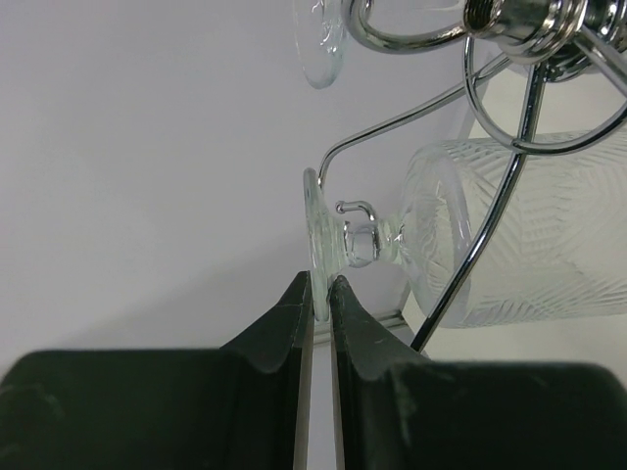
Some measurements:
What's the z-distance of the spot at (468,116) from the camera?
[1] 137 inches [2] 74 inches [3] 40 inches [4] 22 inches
4
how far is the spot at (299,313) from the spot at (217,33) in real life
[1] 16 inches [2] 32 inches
1
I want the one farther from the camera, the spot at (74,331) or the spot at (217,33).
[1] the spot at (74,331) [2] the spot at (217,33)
1
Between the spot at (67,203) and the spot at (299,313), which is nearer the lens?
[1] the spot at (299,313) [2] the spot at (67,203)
1
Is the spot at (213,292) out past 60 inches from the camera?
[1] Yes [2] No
2
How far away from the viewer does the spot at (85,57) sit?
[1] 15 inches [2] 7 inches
1
